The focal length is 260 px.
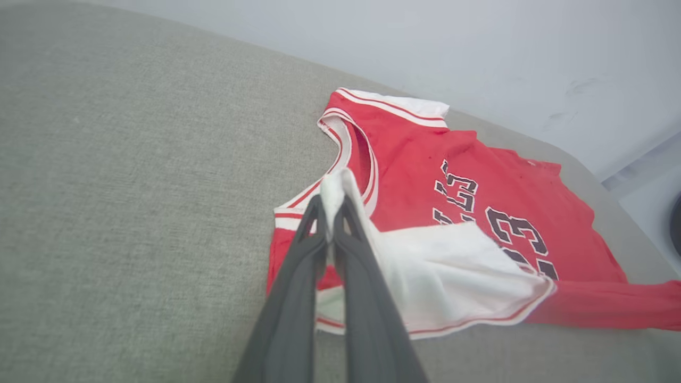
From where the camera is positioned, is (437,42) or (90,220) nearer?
(90,220)

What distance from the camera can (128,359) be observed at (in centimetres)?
12.8

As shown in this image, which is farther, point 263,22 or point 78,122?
point 263,22

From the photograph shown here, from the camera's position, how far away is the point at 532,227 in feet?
1.029

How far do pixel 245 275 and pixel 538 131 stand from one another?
0.943 meters

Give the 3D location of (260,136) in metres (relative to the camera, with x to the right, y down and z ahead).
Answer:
(-0.077, -0.044, 0.255)

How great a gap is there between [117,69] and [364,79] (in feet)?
1.110

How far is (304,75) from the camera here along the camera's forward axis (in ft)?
1.245

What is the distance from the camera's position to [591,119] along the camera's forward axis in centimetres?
76.4

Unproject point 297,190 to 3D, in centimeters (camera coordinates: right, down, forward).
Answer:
(-3.6, 0.8, 22.8)

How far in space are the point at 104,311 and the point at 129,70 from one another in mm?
239

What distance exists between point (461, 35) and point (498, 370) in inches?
24.36

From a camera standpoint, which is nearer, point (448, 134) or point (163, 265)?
point (163, 265)

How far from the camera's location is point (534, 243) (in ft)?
0.963

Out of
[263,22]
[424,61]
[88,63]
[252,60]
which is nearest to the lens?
[88,63]

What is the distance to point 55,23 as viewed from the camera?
11.12 inches

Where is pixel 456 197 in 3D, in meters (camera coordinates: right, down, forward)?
(0.134, 0.018, 0.297)

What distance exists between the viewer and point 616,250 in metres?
0.361

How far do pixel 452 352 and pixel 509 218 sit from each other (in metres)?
0.185

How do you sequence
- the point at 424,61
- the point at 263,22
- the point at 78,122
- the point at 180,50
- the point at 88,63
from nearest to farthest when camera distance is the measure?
the point at 78,122
the point at 88,63
the point at 180,50
the point at 263,22
the point at 424,61

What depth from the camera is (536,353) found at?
22.1 centimetres

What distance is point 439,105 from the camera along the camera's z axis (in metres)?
0.382

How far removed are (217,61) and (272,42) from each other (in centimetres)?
26.9
